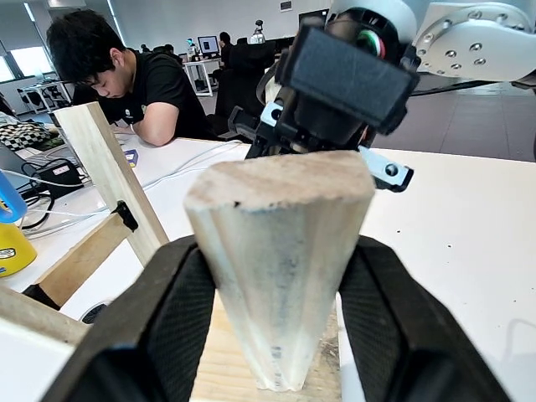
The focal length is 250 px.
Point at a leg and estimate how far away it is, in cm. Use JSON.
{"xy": [281, 244], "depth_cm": 6.6}
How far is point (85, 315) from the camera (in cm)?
32.1
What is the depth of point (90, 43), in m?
0.766
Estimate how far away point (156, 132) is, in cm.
86.3
